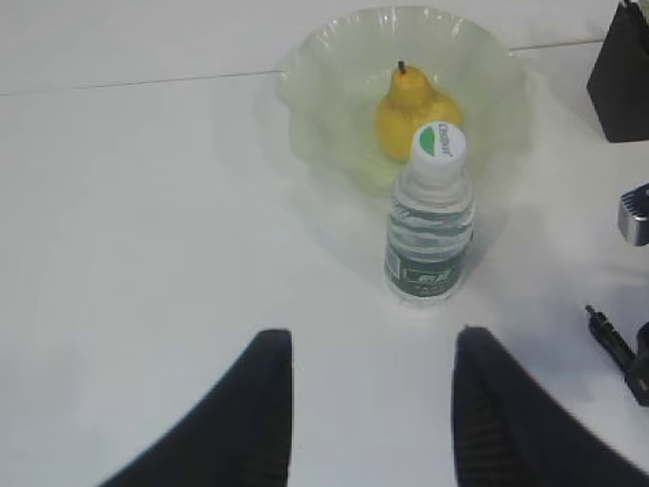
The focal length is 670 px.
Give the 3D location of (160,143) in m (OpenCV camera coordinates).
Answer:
(-0.149, -0.091, 0.615)

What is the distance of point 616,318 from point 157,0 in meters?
0.552

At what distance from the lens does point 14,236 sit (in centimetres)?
57.3

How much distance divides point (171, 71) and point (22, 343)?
0.947 ft

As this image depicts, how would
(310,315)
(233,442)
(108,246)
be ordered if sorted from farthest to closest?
(108,246) > (310,315) > (233,442)

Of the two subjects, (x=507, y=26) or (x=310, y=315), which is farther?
(x=507, y=26)

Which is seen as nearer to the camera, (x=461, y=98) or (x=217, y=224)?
(x=217, y=224)

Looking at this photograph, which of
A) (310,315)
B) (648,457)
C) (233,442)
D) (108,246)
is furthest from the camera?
(108,246)

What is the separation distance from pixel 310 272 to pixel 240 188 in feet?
0.340

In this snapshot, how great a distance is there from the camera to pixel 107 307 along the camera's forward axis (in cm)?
53.5

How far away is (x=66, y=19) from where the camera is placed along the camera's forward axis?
0.707 metres

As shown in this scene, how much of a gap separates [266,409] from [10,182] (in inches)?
22.75

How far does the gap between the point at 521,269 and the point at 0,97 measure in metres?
0.508

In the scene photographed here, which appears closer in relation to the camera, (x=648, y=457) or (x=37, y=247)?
(x=648, y=457)

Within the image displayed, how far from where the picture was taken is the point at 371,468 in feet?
1.516

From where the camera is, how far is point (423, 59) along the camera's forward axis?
0.625 m

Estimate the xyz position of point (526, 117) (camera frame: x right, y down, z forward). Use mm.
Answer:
(169, -105, 548)

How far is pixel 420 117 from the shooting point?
1.761 ft

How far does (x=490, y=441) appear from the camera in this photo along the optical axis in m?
0.094

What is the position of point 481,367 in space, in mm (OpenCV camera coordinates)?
(24, 19, 101)

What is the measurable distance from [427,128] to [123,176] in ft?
1.054

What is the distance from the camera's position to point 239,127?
620 mm

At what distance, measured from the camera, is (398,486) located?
455mm
